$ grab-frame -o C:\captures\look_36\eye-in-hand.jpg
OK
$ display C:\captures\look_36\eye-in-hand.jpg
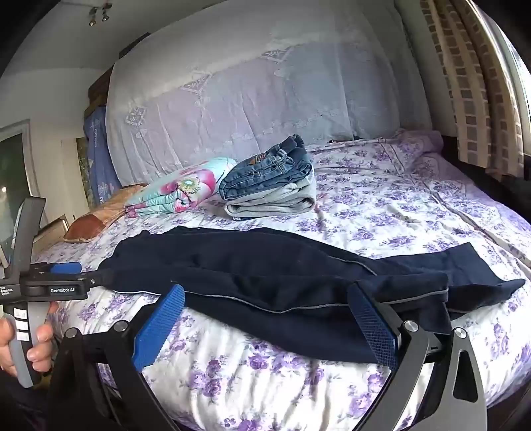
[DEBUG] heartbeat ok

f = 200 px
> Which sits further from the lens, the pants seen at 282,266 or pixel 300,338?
the pants seen at 282,266
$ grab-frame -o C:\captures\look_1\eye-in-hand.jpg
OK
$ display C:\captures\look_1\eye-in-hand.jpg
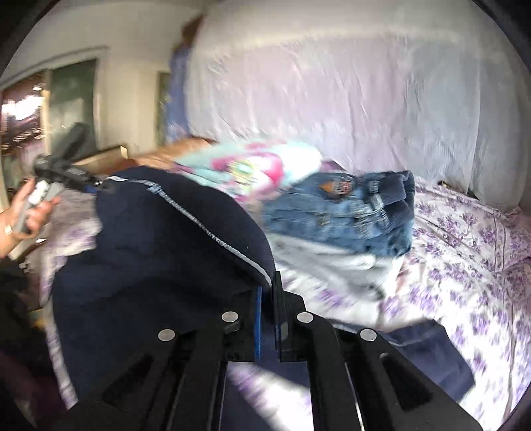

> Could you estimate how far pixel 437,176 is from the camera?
0.465 meters
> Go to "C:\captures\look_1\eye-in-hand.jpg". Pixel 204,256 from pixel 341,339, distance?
0.121 meters
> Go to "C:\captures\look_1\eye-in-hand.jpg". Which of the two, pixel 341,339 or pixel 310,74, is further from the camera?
pixel 310,74
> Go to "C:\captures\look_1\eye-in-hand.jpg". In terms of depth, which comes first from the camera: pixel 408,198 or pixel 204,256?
pixel 204,256
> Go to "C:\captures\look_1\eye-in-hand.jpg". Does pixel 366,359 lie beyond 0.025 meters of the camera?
yes
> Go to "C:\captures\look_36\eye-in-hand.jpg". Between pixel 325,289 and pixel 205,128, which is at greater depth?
pixel 205,128
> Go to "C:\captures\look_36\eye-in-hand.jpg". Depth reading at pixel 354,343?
0.157 meters
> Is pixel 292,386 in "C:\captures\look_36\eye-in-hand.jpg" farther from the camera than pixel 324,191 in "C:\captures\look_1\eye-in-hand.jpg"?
no
